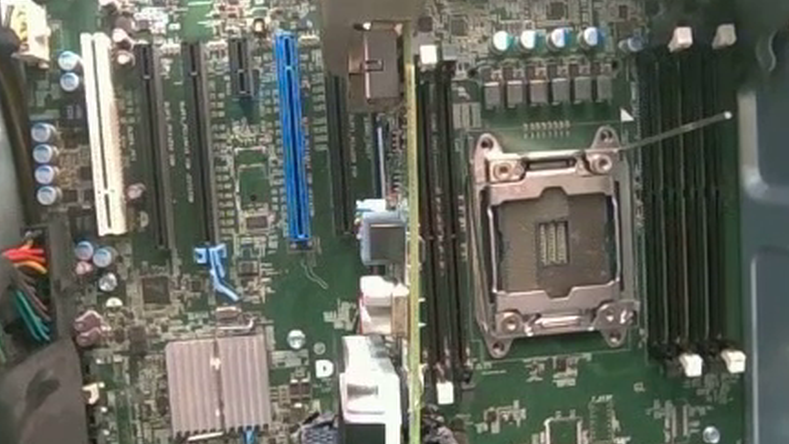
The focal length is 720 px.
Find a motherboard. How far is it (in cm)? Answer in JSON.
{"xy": [229, 196], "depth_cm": 32.4}
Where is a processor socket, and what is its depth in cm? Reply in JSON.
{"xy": [550, 242], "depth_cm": 33.1}
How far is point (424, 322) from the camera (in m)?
0.329
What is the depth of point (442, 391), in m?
0.319
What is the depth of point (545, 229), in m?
0.330
